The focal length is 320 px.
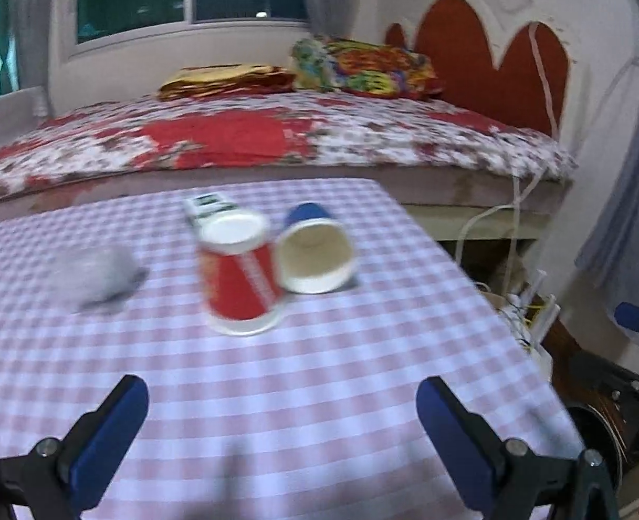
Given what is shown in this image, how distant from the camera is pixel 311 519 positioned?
5.24 inches

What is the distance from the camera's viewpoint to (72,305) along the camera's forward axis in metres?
0.249

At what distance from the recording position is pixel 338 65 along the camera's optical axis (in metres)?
1.234

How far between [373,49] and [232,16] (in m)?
1.064

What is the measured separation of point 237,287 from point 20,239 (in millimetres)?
428

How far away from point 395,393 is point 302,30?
7.303 feet

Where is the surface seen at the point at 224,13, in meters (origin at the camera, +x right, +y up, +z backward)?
(-0.545, 1.635, -1.574)

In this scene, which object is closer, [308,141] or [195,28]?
[308,141]

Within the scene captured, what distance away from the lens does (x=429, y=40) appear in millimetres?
1237

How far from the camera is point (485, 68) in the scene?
960 mm

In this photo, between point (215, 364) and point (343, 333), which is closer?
point (215, 364)

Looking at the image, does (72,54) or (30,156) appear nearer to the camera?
(30,156)

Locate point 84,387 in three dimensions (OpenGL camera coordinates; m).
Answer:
(-0.176, -0.095, -0.180)

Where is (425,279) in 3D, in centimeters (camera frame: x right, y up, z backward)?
(10.9, -1.9, -31.9)

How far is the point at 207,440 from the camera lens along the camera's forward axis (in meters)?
0.168

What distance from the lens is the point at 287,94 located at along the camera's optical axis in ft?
3.336

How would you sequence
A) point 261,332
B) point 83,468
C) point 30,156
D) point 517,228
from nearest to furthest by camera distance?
point 83,468 < point 261,332 < point 30,156 < point 517,228

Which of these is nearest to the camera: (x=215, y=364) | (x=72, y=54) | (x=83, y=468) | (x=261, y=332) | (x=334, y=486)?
(x=83, y=468)

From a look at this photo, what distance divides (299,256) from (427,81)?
135.7 centimetres

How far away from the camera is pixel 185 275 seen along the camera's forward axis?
0.304m

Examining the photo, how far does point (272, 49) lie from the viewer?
1741 millimetres

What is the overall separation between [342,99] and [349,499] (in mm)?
1155

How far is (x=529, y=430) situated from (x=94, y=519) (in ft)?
0.985
